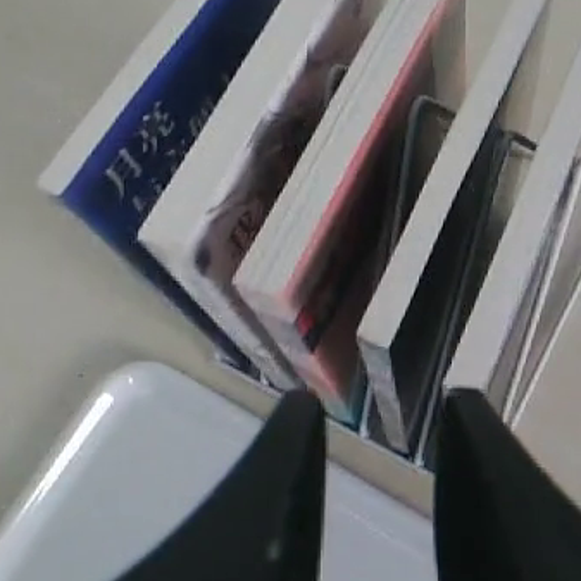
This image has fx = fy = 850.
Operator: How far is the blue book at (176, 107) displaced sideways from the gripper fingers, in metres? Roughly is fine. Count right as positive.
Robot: -0.07
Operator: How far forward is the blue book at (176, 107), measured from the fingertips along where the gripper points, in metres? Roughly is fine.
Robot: 0.18
